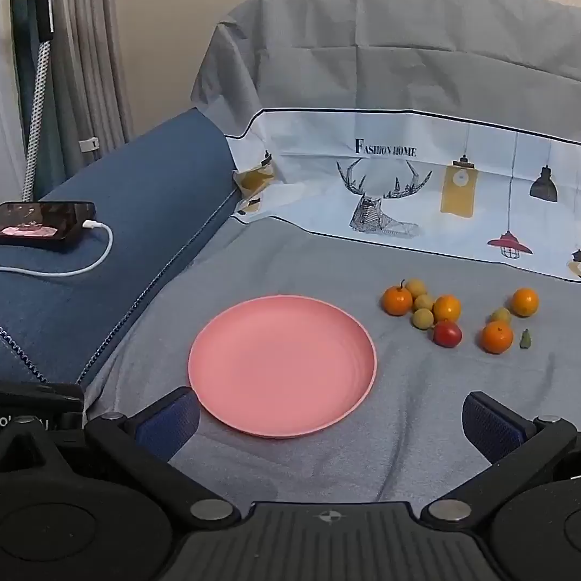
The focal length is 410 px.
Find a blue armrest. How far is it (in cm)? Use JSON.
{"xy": [162, 192], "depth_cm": 51.1}
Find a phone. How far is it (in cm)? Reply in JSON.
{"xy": [39, 224], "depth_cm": 35.4}
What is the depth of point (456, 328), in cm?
46.3
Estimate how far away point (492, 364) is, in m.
0.445
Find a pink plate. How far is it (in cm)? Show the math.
Location: (276, 365)
Edge pixels: (188, 366), (376, 366)
Apparent size = 376 − 188 = 188 px
True size ≈ 20.0 cm
Depth = focal length × true size / apparent size = 410 × 20.0 / 188 = 43.6 cm
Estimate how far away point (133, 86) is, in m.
0.943
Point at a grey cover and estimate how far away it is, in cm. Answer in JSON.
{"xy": [526, 63], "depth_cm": 58.6}
